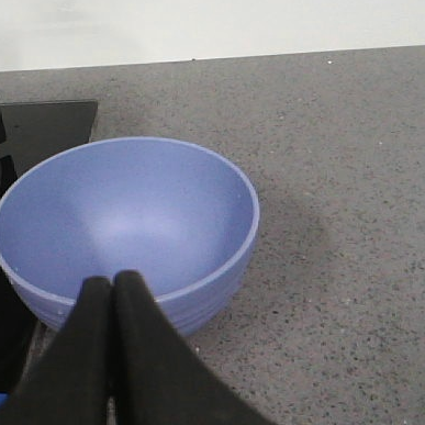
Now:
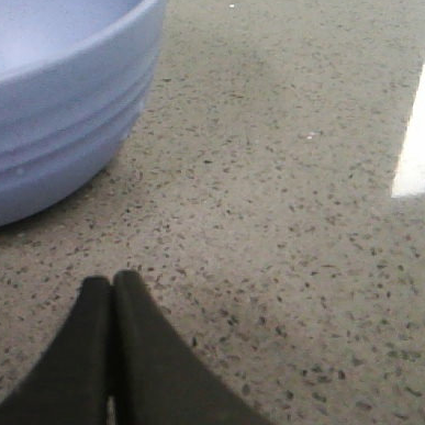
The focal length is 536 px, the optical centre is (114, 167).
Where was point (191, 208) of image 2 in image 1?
[262, 347]
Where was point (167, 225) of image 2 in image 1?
[245, 358]
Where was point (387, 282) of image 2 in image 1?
[376, 420]
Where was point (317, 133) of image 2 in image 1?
[353, 300]
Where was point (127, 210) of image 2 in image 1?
[221, 342]
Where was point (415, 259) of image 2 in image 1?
[397, 407]
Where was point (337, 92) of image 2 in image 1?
[373, 266]
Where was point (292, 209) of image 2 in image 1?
[327, 358]
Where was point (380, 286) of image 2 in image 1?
[372, 422]
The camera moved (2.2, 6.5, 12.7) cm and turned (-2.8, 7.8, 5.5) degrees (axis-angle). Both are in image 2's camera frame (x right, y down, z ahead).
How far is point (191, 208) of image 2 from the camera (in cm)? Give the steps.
Same point in image 1: (262, 347)
Lens distortion: small
Corrected for the turn = (262, 347) rotated by (2.8, -7.8, -5.5) degrees = (199, 303)
Disparity in y = 303 - 208 = 95 px
Pixels from centre = 303 - 167 = 136 px
Depth = (focal length · move down - pixels from centre · move ahead) / disparity = (536 · 6.5 - 136 · 12.7) / 95 = (3484 - 1727.2) / 95 = 1756.8 / 95 = 18.5 cm
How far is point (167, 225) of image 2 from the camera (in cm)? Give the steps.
Same point in image 1: (245, 358)
Lens distortion: small
Corrected for the turn = (245, 358) rotated by (2.8, -7.8, -5.5) degrees = (184, 315)
Disparity in y = 315 - 225 = 90 px
Pixels from centre = 315 - 167 = 148 px
Depth = (focal length · move down - pixels from centre · move ahead) / disparity = (536 · 6.5 - 148 · 12.7) / 90 = (3484 - 1879.6) / 90 = 1604.4 / 90 = 17.8 cm
